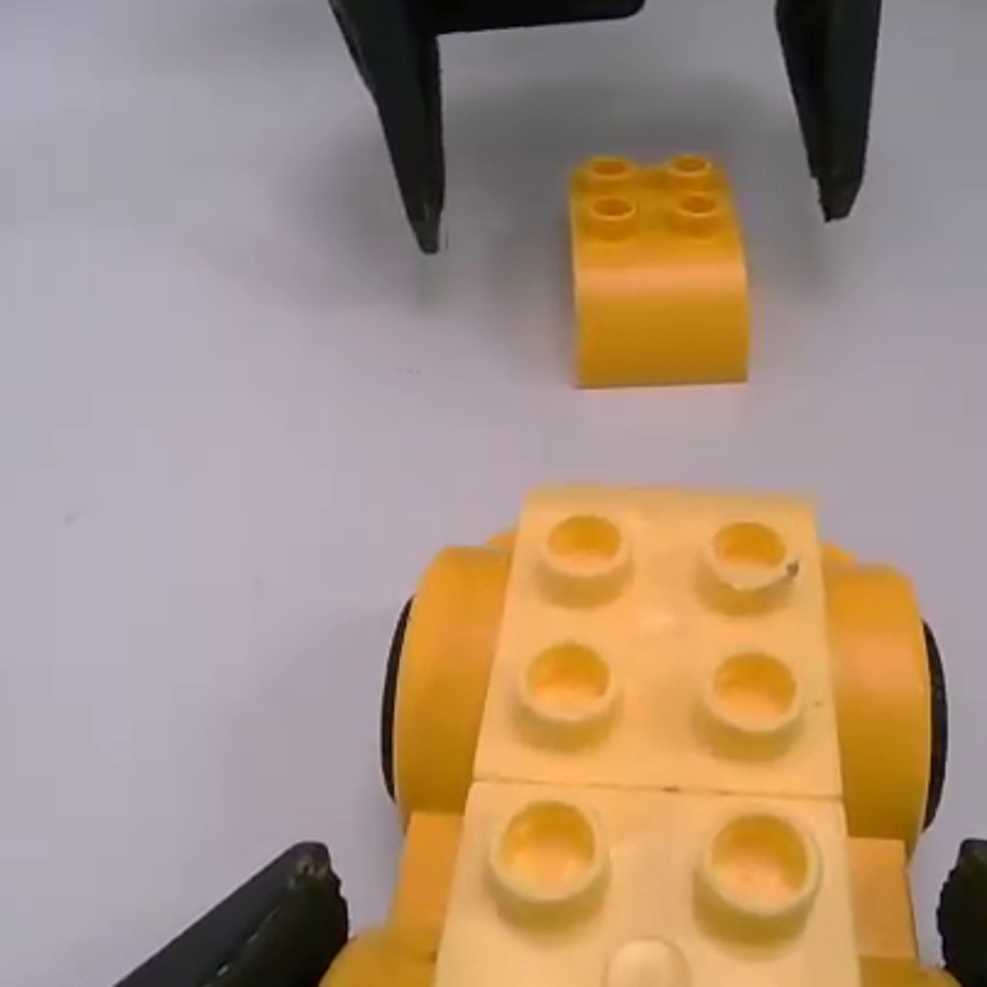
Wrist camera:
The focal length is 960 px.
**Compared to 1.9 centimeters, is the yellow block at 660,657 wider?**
yes

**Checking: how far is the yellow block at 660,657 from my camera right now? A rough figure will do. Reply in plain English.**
Close to 9 centimeters.

